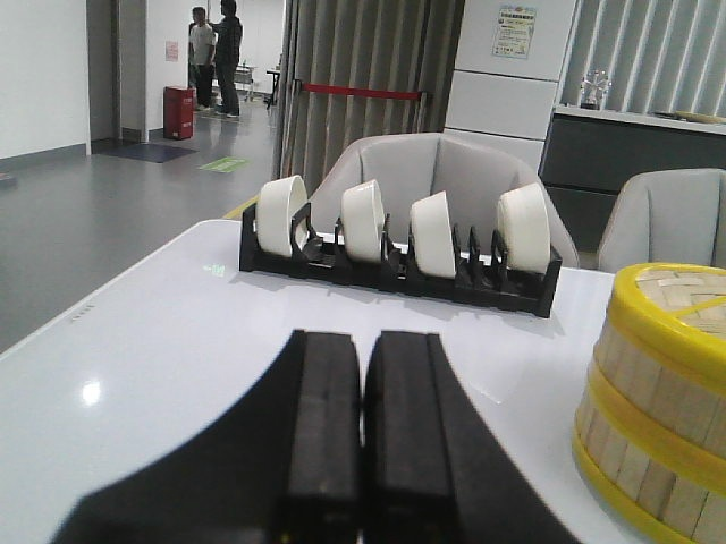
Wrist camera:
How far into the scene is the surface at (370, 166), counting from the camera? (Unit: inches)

Depth: 40.9 in.

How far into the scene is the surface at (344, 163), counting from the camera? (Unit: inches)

Depth: 40.4 in.

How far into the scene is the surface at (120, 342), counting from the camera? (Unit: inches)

Depth: 20.6 in.

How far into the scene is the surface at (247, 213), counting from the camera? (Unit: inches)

Depth: 28.3 in.

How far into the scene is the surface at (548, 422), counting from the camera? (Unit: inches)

Depth: 18.9 in.

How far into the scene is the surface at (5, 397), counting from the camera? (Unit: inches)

Depth: 16.9 in.

